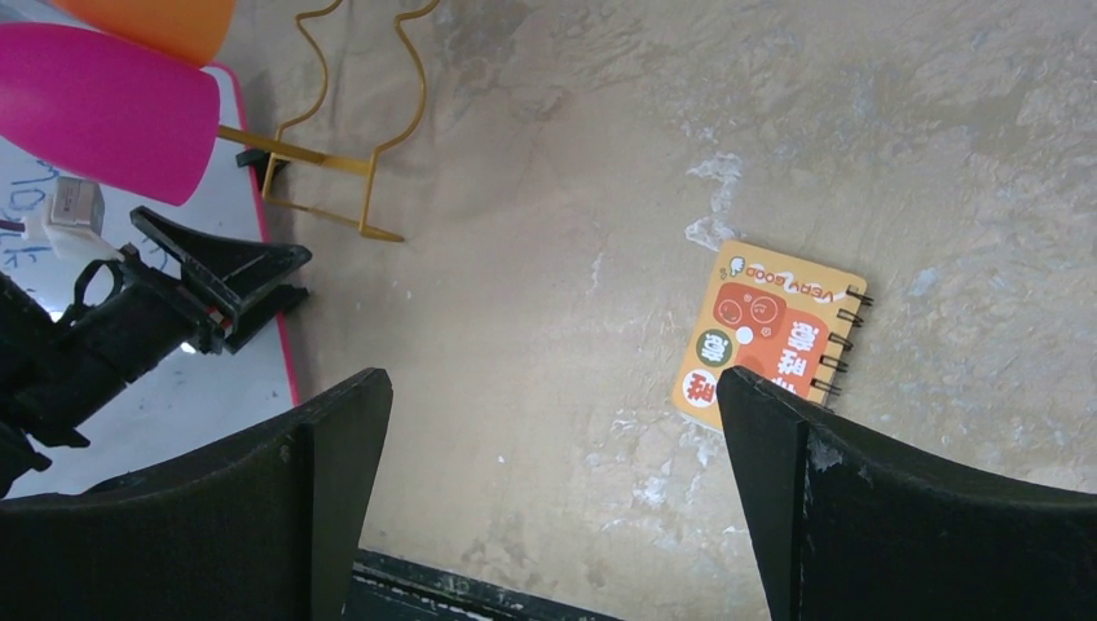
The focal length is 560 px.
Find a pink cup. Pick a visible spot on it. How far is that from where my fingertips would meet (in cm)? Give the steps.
Where the fingertips would meet: pixel (552, 377), depth: about 15.0 cm
Pink cup: pixel (108, 109), depth: about 28.9 cm
Forward = object depth - fingertip depth = 28.9 - 15.0 = 13.9 cm
Right of the fingertips: about -23.4 cm
Down from the fingertips: about -12.5 cm
Distance = sqrt(forward^2 + right^2 + down^2) = sqrt(13.9^2 + (-23.4)^2 + (-12.5)^2) = 30.0 cm
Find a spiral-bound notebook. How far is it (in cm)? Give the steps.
Location: (783, 304)
Opposite edges: (698, 322), (844, 371)
Size in pixels = sqrt((844 - 698)^2 + (371 - 322)^2) = 154 px
True size: about 8.1 cm
Depth = focal length * true size / size in pixels = 560 * 8.1 / 154 = 29.5 cm
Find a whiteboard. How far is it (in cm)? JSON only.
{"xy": [203, 395], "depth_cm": 54.1}
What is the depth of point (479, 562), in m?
0.438
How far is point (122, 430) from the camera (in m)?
0.571
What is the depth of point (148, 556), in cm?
6.2
